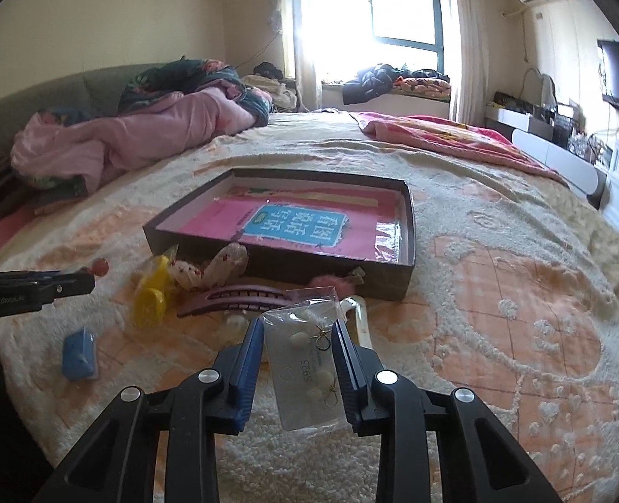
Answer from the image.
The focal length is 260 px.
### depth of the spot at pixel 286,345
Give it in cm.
11cm

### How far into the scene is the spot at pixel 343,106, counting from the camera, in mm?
2506mm

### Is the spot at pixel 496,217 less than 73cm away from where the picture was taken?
yes

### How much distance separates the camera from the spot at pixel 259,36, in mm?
2151mm

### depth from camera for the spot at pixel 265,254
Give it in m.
0.23m

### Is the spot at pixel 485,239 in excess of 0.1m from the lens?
yes

